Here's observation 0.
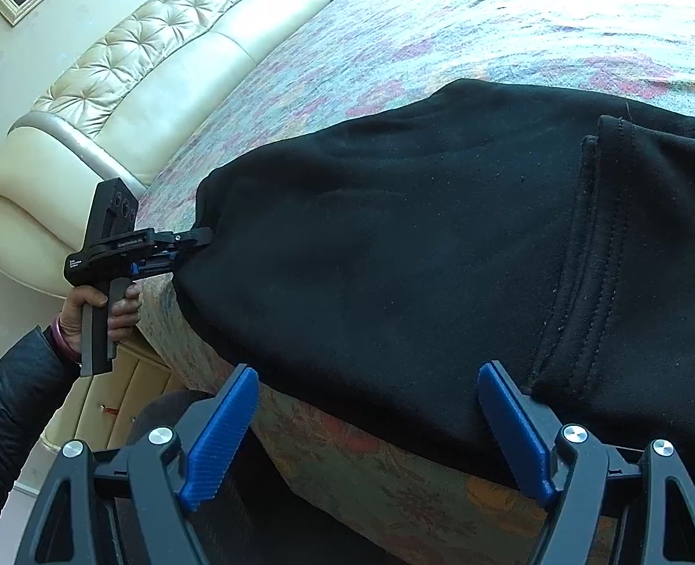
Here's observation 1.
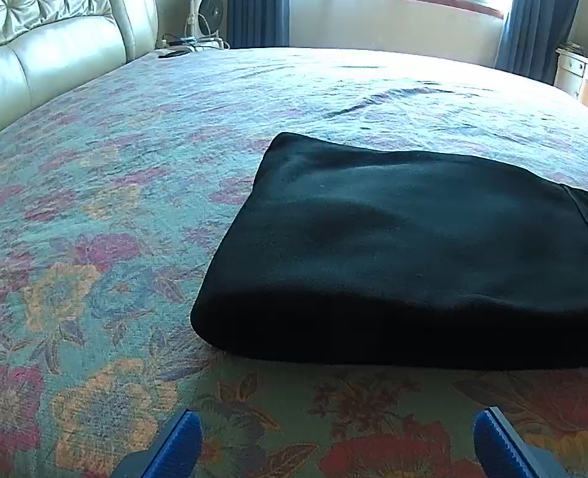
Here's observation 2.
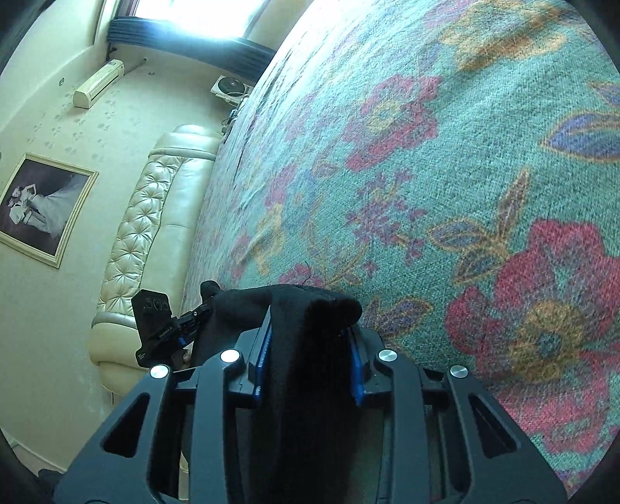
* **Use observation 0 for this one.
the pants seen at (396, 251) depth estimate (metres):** 0.19
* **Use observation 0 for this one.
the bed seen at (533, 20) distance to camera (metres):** 0.28
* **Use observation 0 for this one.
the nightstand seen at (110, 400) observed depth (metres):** 0.81
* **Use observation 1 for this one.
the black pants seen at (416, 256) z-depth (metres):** 0.21
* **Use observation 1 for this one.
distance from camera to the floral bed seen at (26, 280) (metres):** 0.26
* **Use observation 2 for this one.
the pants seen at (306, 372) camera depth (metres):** 0.09
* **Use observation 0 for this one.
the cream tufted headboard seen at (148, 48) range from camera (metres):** 0.81
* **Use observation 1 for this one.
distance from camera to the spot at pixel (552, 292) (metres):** 0.18
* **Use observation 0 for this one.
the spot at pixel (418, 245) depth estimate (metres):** 0.18
